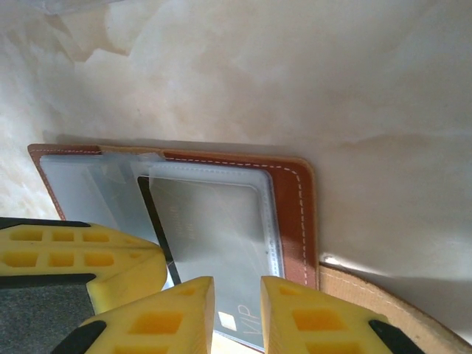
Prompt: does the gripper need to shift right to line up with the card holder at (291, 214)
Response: Yes

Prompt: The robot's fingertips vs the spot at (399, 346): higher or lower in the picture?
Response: Higher

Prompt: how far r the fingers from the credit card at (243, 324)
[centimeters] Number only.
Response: 5

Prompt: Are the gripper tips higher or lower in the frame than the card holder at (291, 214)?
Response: Lower

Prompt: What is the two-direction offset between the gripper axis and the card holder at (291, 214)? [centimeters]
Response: right 2, up 2

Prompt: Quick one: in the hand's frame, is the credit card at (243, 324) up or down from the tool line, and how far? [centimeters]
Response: down 4

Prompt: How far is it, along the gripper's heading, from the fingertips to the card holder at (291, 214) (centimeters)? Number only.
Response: 1

